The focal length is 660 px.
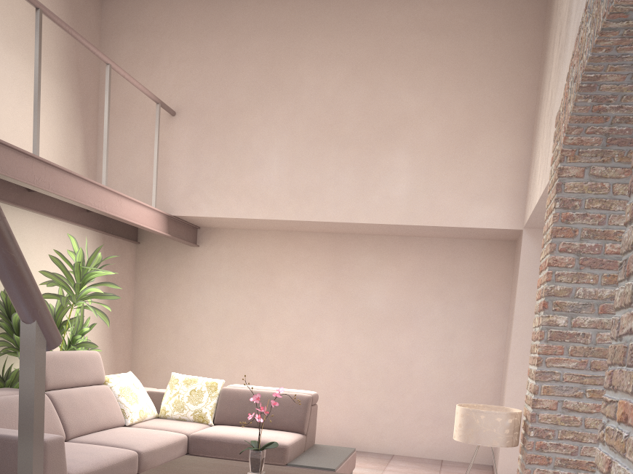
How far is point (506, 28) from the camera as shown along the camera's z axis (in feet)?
20.6

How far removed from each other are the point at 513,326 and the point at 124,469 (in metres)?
3.56

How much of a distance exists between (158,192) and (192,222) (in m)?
0.46

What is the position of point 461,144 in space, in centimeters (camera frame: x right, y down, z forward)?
(128, -78, 621)

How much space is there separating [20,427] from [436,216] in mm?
5319

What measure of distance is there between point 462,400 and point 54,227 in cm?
417

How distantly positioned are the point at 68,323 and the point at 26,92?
1979 mm

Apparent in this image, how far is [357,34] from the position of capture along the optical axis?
6.56 metres

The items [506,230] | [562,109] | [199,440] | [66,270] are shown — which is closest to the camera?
[562,109]

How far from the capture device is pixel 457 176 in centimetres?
617

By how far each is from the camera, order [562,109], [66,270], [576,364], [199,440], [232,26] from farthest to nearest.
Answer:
[232,26]
[66,270]
[199,440]
[562,109]
[576,364]

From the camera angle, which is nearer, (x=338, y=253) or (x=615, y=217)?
(x=615, y=217)

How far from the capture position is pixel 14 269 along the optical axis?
1079 mm

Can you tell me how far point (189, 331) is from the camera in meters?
7.22

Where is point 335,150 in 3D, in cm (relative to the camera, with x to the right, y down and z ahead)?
(18, -76, 645)

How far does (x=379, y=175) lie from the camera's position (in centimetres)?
632

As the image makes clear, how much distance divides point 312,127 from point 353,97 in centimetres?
45

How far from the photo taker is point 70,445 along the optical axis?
395cm

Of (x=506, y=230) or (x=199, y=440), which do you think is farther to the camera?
(x=506, y=230)

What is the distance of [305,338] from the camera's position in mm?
6933

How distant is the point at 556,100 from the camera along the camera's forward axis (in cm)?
442

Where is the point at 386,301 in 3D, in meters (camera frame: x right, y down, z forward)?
(0.72, 0.65, 6.81)

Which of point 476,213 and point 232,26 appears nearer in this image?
point 476,213
